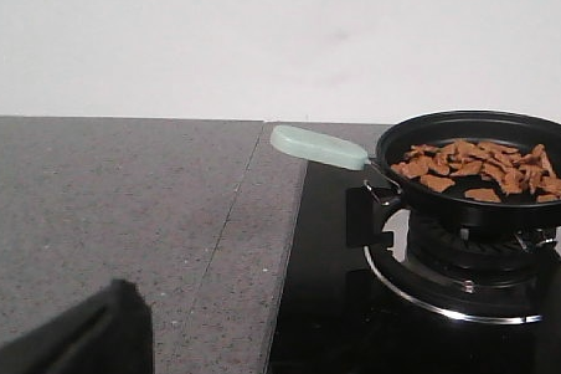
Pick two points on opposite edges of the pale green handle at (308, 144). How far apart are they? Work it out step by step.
True size ~ 6.5 cm
Endpoints: (270, 135), (369, 160)
Size in the image = sqrt((369 - 270)**2 + (160 - 135)**2) = 102 px
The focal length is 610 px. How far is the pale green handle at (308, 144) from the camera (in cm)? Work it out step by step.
Depth = focal length * true size / size in the image = 610 * 6.5 / 102 = 38.9 cm
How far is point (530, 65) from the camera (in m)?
0.681
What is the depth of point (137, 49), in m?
0.674
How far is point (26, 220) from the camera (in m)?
0.510
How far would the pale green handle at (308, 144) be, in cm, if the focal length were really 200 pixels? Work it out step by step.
Depth = focal length * true size / size in the image = 200 * 6.5 / 102 = 12.7 cm
